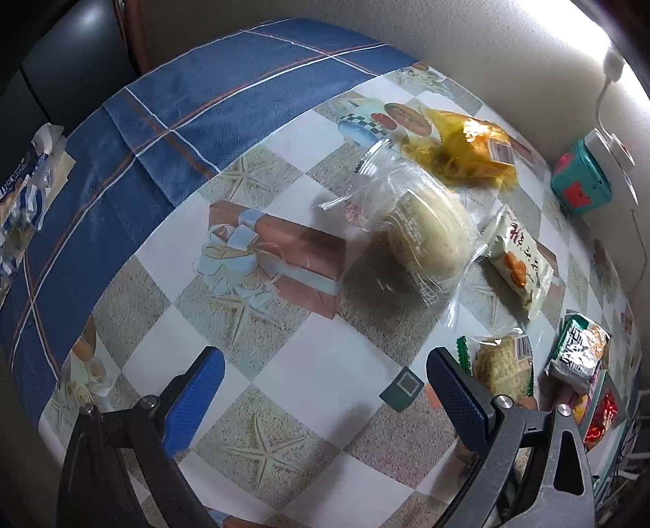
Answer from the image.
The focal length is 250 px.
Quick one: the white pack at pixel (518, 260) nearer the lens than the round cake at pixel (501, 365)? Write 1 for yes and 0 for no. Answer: 0
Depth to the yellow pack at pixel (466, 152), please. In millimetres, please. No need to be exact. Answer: 161
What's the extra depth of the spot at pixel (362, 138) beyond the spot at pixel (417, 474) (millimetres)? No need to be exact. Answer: 63
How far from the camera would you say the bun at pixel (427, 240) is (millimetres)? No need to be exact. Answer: 120
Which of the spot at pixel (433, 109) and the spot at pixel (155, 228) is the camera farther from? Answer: spot at pixel (433, 109)
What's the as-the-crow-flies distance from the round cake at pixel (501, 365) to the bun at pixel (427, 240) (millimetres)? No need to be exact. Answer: 99
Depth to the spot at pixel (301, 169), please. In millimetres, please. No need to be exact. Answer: 165
